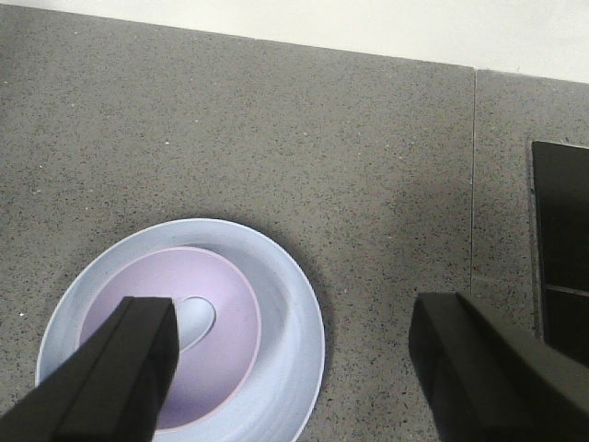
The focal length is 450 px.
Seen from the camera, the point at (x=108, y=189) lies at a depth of 47 centimeters.
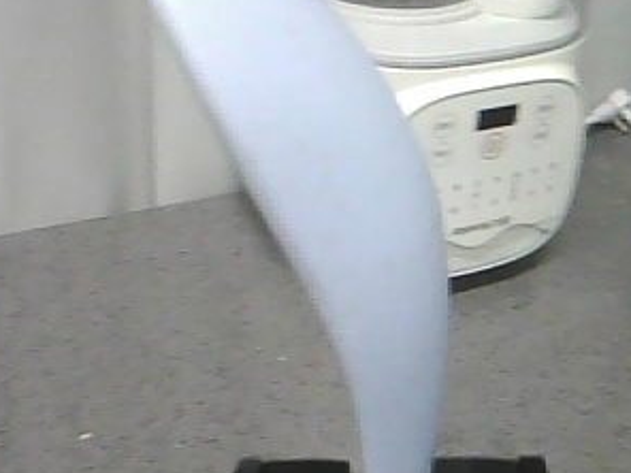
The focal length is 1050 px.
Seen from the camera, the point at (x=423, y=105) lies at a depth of 61 centimeters.
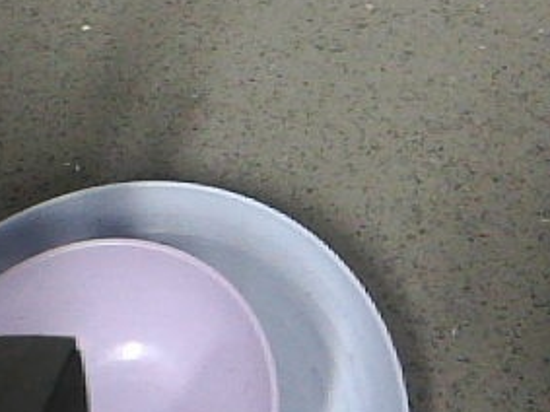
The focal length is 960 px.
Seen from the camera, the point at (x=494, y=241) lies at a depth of 44 centimeters.
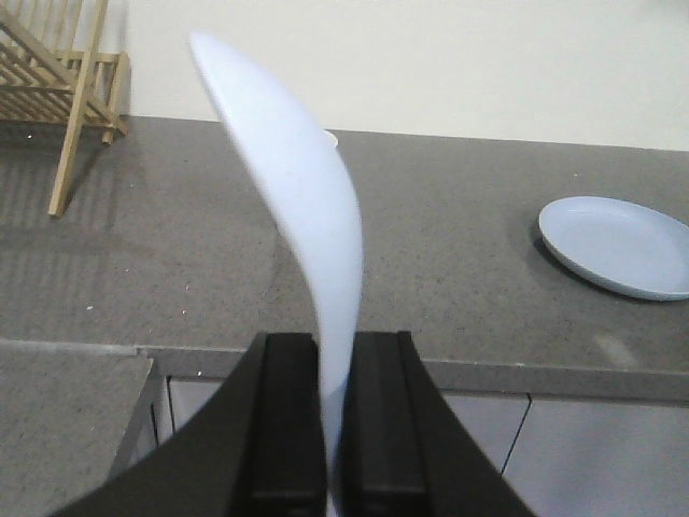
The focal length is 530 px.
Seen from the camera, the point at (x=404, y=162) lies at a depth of 94 centimeters.
